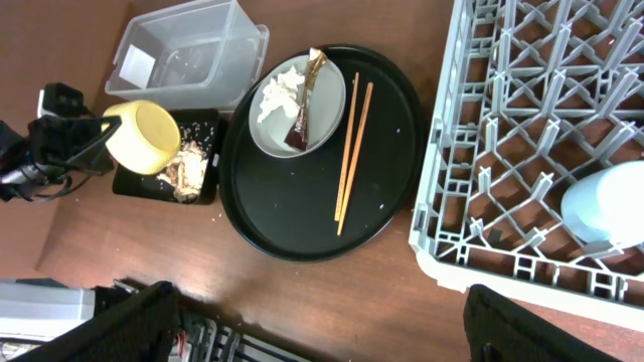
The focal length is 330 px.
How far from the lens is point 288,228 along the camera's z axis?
0.518m

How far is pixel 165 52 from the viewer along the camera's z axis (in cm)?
78.6

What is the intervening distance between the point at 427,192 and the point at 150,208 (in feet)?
1.902

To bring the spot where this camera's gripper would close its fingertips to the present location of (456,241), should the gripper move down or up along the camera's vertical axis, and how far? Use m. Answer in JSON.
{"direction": "down", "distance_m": 0.039}

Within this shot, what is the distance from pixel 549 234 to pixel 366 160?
24.3 centimetres

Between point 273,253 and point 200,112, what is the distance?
321 mm

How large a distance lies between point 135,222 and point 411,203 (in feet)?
1.893

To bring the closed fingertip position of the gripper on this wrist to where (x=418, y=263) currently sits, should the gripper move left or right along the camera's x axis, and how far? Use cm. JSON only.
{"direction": "right", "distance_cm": 12.0}

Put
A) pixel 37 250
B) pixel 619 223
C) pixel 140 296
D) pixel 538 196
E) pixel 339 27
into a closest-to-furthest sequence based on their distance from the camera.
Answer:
1. pixel 140 296
2. pixel 619 223
3. pixel 538 196
4. pixel 339 27
5. pixel 37 250

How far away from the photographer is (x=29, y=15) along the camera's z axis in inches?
30.88

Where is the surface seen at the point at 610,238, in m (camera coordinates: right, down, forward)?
(0.264, 0.053, 0.293)

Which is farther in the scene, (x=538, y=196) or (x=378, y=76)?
(x=378, y=76)

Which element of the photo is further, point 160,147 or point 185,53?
point 185,53

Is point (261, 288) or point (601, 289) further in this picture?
point (261, 288)

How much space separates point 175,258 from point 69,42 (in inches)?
27.09

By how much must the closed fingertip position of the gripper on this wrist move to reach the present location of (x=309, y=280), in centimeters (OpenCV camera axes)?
(-1.4, 11.3, 38.9)

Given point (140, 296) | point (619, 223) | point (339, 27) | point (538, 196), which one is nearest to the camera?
point (140, 296)

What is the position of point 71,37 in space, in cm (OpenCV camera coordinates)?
(-65.7, -37.9, 85.9)

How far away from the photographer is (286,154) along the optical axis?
21.26 inches

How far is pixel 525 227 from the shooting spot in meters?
0.371

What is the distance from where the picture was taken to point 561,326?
342mm

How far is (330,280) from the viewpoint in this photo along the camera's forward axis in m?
0.469

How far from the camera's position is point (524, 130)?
393mm

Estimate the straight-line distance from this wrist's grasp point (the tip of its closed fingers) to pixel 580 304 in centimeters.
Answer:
35.2

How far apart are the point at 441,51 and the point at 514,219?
10.41 inches

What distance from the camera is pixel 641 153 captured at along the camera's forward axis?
1.120 feet

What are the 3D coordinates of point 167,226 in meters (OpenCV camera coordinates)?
(-0.300, 0.093, 0.646)
